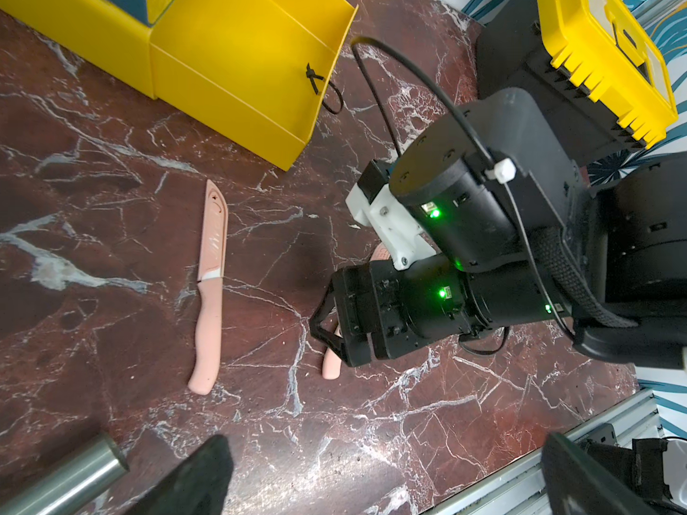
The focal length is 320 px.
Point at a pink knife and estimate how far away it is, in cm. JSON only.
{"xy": [207, 339], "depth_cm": 25.7}
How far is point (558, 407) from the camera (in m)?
0.504
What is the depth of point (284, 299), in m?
0.306
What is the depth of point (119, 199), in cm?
25.2
